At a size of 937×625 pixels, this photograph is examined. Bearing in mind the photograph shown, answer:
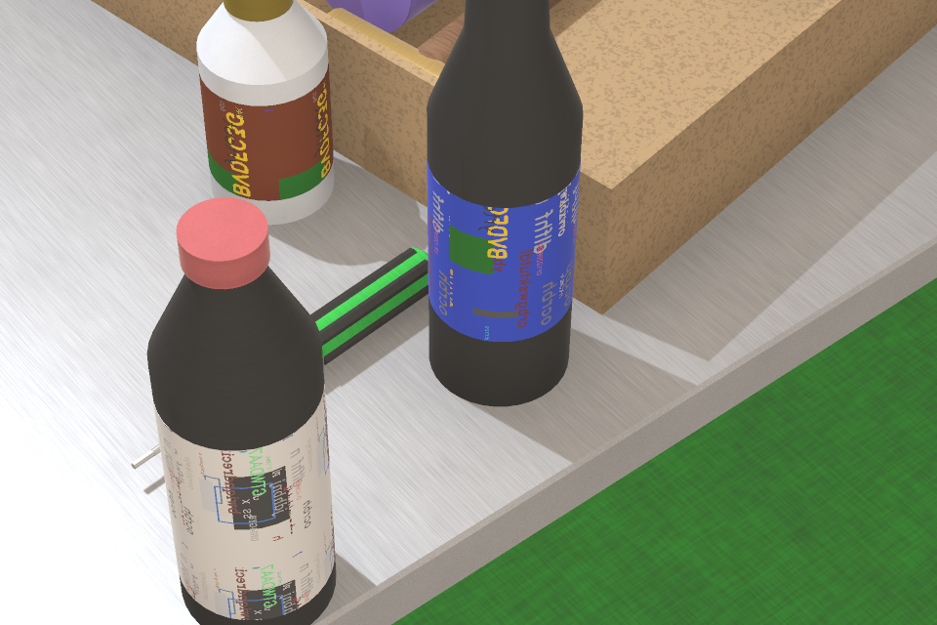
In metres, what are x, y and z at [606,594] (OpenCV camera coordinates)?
(0.117, 0.238, 1.851)

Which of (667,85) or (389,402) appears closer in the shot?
(389,402)

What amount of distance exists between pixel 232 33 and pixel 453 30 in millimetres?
148

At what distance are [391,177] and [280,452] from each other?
0.272 metres

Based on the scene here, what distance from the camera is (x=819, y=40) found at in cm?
99.0

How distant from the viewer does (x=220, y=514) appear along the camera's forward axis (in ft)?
2.555

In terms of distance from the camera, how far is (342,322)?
923 mm

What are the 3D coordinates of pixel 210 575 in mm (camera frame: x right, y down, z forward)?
(-95, 97, 809)

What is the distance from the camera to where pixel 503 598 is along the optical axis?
184.8 cm

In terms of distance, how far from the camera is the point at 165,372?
743mm

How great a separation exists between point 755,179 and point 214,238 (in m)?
0.370

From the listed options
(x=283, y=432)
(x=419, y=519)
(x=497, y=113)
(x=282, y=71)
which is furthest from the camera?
(x=282, y=71)

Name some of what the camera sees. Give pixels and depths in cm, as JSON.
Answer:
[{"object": "screwdriver", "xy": [364, 308], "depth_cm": 92.9}]

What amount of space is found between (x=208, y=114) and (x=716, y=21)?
276mm

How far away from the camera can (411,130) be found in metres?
0.975

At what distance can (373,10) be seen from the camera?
106.8cm

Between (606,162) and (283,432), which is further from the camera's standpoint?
(606,162)

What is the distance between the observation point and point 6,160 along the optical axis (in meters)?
1.021
